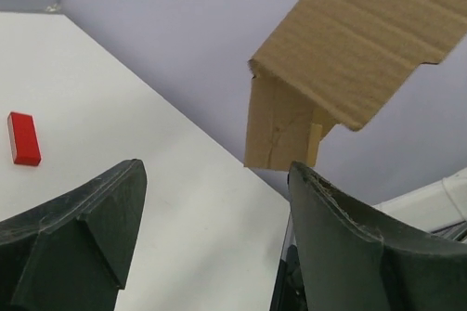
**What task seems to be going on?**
The gripper seems to be getting ready to pick something up from the table.

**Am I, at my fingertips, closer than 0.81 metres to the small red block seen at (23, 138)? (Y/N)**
Y

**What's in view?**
red block, brown cardboard, white tabletop, black gripper fingers

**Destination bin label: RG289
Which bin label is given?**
The destination bin label is RG289.

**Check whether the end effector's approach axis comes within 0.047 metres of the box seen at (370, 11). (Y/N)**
N

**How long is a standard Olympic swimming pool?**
50 metres

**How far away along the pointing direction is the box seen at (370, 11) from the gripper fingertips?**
0.018 metres

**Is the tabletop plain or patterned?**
plain

